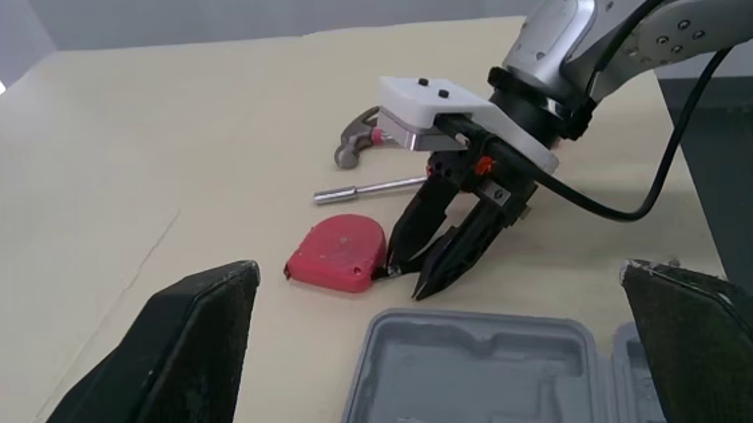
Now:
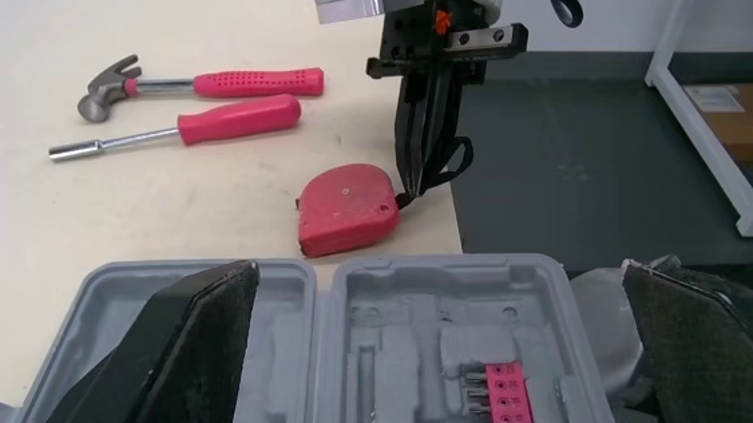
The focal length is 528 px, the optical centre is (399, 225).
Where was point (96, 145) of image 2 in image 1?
[353, 190]
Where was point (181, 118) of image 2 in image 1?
hidden
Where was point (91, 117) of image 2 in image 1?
[344, 164]
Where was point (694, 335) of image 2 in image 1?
on the gripper
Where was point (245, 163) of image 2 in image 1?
hidden
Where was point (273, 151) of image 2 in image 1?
hidden
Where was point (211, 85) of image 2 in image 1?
hidden
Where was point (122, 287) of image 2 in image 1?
[399, 331]
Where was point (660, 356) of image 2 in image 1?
on the gripper
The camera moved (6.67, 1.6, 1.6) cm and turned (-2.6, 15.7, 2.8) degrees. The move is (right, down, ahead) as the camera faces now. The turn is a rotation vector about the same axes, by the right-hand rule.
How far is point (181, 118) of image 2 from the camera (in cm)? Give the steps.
Same point in image 1: hidden, so can't triangulate
Estimated depth ≈ 36.9 cm
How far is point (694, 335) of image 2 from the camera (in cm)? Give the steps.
Same point in image 1: it moves with the camera, so can't triangulate
Estimated depth ≈ 7.9 cm
